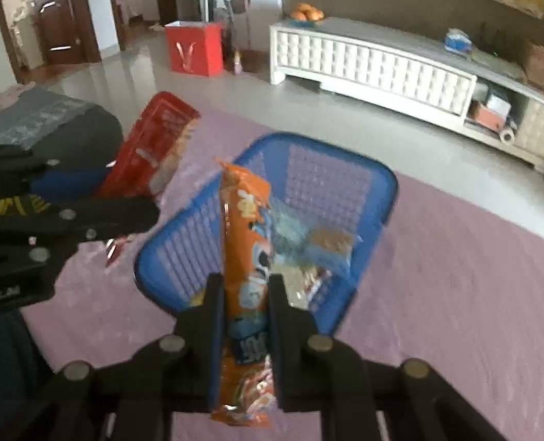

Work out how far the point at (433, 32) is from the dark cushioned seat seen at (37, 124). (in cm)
184.8 cm
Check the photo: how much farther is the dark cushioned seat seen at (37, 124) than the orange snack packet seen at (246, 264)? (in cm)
56.7 cm
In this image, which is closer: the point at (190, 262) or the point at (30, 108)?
the point at (190, 262)
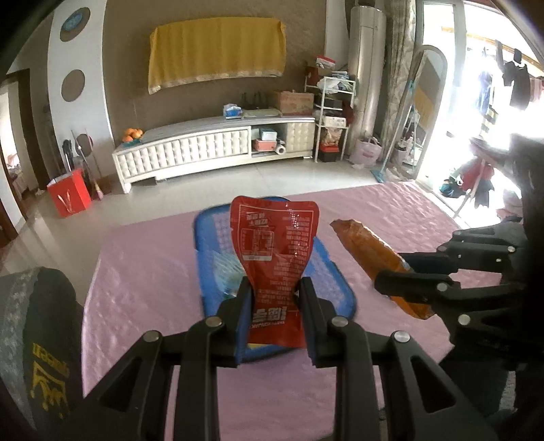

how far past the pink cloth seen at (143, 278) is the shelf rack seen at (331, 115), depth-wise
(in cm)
117.3 cm
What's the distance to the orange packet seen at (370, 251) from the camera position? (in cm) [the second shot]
13.4 cm
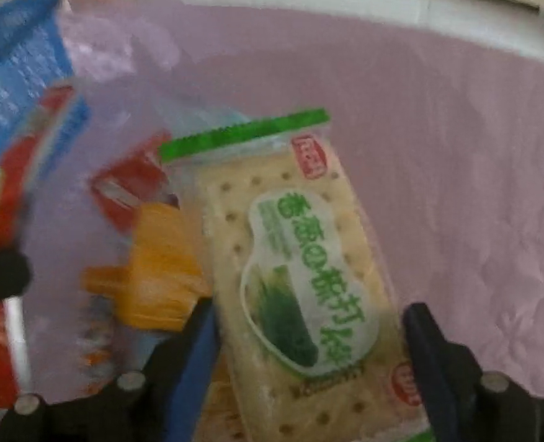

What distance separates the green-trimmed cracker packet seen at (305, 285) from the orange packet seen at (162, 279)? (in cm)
7.4 cm
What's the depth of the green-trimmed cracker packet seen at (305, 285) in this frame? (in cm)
10.9 cm
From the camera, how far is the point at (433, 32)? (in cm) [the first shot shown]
133.9 cm
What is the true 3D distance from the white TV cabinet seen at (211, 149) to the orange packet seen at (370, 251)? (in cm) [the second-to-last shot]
156.0 cm
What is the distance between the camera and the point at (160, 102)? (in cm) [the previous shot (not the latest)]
129.9 cm
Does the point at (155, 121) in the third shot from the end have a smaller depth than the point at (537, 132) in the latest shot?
yep
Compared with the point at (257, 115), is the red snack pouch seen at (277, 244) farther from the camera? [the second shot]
nope
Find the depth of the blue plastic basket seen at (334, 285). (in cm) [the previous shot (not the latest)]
26.3 cm
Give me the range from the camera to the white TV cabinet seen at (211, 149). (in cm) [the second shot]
146.0 cm
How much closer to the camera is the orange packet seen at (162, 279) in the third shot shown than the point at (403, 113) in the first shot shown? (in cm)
137.1 cm
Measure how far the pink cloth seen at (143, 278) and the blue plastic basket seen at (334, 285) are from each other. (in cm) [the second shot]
38.1 cm
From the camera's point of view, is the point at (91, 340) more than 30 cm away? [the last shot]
nope
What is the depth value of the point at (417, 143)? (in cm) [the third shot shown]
25.3 cm
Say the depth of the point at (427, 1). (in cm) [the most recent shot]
110.8 cm
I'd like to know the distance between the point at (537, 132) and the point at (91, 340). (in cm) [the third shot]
34.4 cm
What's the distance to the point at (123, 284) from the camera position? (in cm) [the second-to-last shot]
35.3 cm
